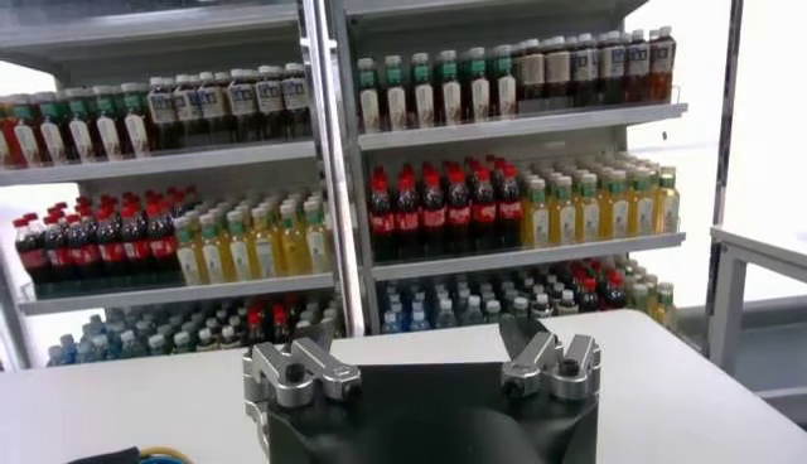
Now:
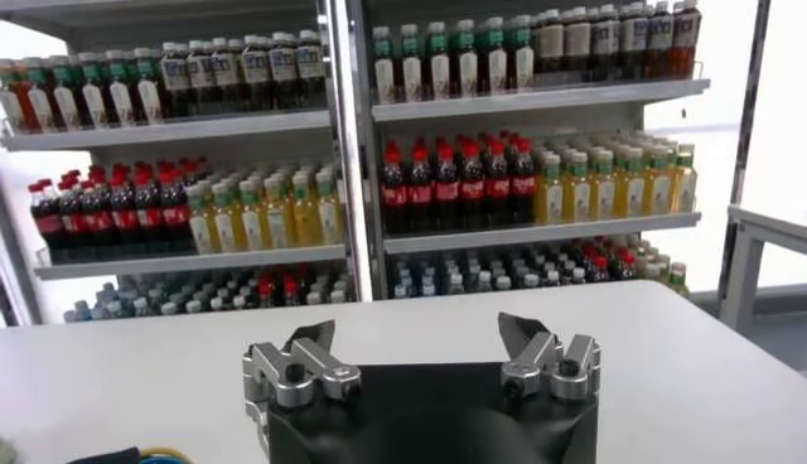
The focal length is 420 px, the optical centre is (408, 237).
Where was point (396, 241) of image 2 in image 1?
[385, 268]
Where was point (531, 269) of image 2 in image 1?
[520, 292]
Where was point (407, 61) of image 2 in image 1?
[392, 91]
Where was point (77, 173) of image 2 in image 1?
[64, 206]
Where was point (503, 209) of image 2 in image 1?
[491, 234]
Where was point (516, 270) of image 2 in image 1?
[505, 293]
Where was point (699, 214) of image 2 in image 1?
[683, 235]
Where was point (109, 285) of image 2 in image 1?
[96, 317]
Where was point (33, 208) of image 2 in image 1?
[18, 243]
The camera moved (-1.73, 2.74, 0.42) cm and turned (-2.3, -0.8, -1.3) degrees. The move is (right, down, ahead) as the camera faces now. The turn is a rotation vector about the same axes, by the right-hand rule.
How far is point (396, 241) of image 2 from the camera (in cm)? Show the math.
In image 1: (385, 268)
Lens distortion: small
Corrected for the turn = (385, 268) rotated by (2.3, 0.8, 1.3) degrees = (390, 251)
Disparity in y = 251 - 241 = 10 px
Pixels from centre = 251 - 237 = 14 px
Depth = (focal length * move down - pixels from centre * move ahead) / disparity = (420 * 2.74 - 14 * 0.42) / 10 = (1150.8 - 5.88) / 10 = 1144.92 / 10 = 114.5 cm
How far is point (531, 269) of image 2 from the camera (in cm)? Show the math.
In image 1: (520, 292)
Lens distortion: small
Corrected for the turn = (520, 292) rotated by (2.3, 0.8, 1.3) degrees = (525, 278)
Disparity in y = 278 - 269 = 9 px, too small to triangulate
Depth by eye ≈ 126.0 cm
